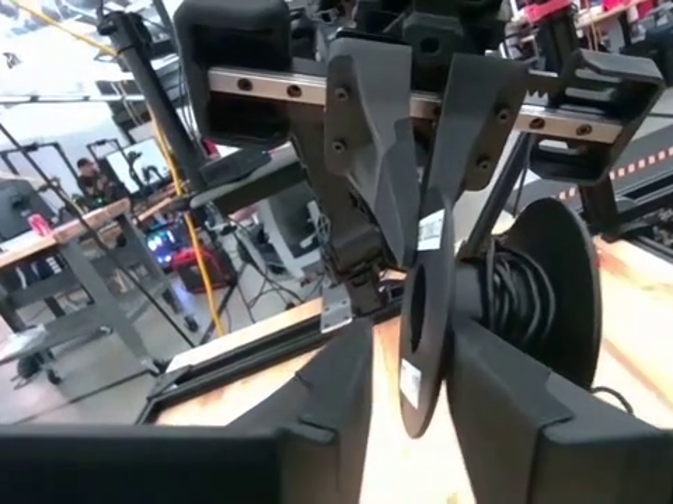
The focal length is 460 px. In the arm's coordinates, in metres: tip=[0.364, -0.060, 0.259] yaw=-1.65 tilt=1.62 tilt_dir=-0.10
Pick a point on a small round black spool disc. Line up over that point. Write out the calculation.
Small round black spool disc: at (422, 364)
Going straight down, the gripper lands at: (417, 342)
Offset right in the image ≈ -0.001 m
Offset up in the image ≈ -0.004 m
Image right, in the arm's axes = (cos(yaw), sin(yaw)) = (cos(-1.65), sin(-1.65)) = (-0.079, -0.997)
Image up, in the arm's axes = (-sin(yaw), cos(yaw)) = (0.997, -0.079)
Move = offset right × image right + offset up × image up = -0.001 × (-0.079, -0.997) + (-0.004) × (0.997, -0.079) = (-0.004, 0.001) m
Goal = tip + move = (0.364, -0.060) + (-0.004, 0.001) = (0.360, -0.059) m
Distance to move = √((-0.004)² + 0.001²) = 0.004 m
Lined up to begin with (within 0.02 m)? 0.004 < 0.02, so yes
